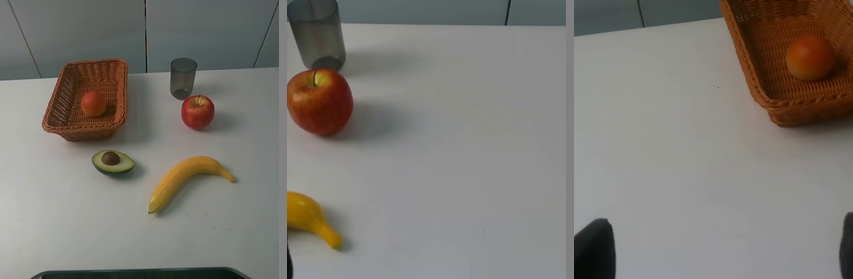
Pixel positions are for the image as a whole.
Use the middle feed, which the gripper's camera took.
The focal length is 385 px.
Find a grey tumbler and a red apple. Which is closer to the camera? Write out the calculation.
Grey tumbler: pixel (315, 32), depth ≈ 51.7 cm
Red apple: pixel (319, 101), depth ≈ 44.7 cm
Comparison: 44.7 < 51.7
Answer: red apple
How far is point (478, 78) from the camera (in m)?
0.566
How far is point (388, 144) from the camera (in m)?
0.481
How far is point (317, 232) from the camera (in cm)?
38.8
